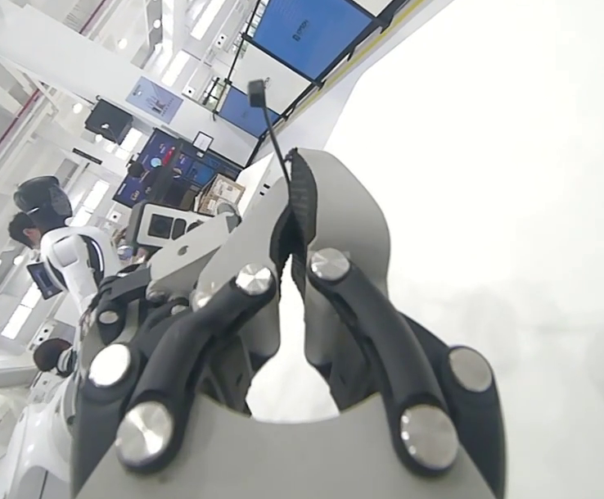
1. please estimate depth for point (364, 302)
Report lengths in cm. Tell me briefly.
Point (364, 302) lies at roughly 8.2 centimeters from the camera.
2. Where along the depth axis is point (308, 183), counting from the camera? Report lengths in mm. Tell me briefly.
The camera is separated from point (308, 183) by 107 millimeters.
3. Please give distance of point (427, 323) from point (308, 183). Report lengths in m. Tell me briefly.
The real-world distance between point (427, 323) and point (308, 183) is approximately 0.202 meters.
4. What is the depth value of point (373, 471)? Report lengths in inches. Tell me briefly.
In camera coordinates, point (373, 471) has a depth of 2.5 inches.
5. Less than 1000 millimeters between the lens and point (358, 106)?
Yes.
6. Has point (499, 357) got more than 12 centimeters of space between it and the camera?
Yes.
